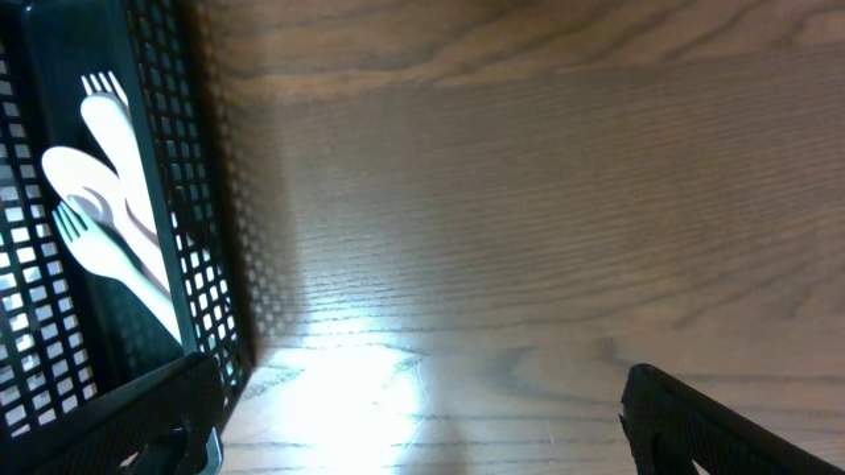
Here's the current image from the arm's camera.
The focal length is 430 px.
Query: How far am I from the white utensil at (98, 252), measured at the fingertips? I need it in centimetres. Round it. Don't use digits.
Result: Twenty-six centimetres.
Query: Checking alignment with the black basket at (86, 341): does the arm go left or right?
Result: Left.
Query: How far in the gripper's pointing direction does the black basket lie beyond the fingertips? I need it in centimetres. Round it. Don't use digits.
Result: Sixteen centimetres.
